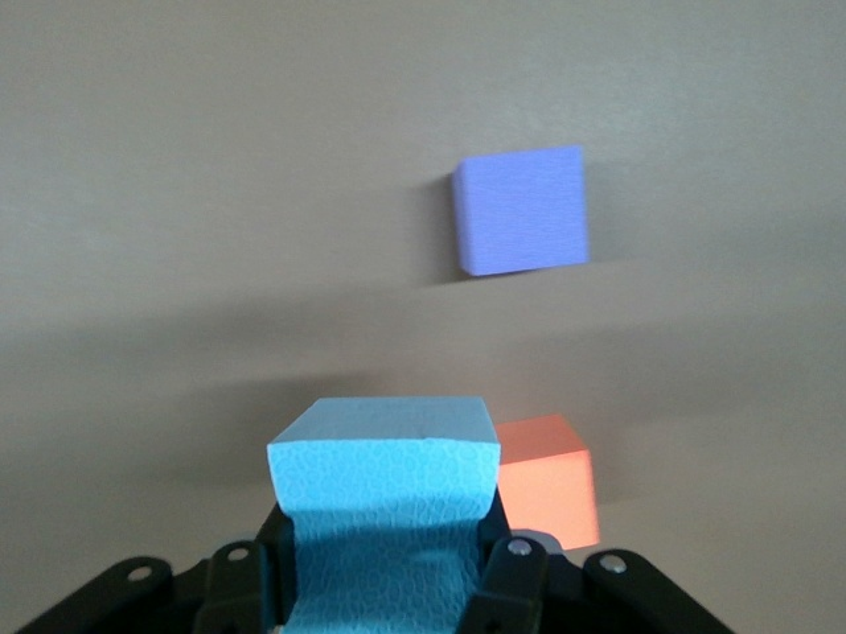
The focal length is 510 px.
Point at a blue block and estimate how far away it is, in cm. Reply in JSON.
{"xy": [384, 509], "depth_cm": 13.2}
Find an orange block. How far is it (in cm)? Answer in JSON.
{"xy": [550, 485], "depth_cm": 28.2}
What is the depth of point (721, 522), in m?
0.35
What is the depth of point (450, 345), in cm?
32.4
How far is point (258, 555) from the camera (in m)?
0.11
